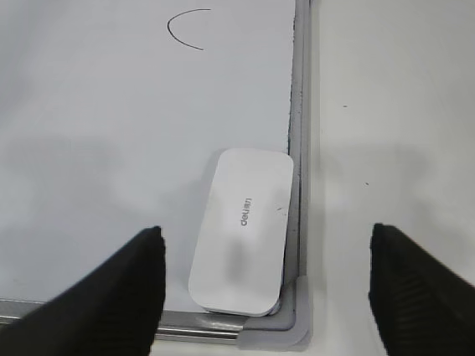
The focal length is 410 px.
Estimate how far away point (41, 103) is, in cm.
39.8
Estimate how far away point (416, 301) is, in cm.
8.9
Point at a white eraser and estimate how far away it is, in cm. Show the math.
Position in the image: (244, 229)
Edges: (201, 225), (284, 237)
Apparent span = sqrt((284 - 201)**2 + (237 - 225)**2) = 84 px
True span ~ 6.4 cm
Distance = focal length * true span / apparent span = 410 * 6.4 / 84 = 31.2 cm
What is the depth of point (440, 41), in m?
0.448
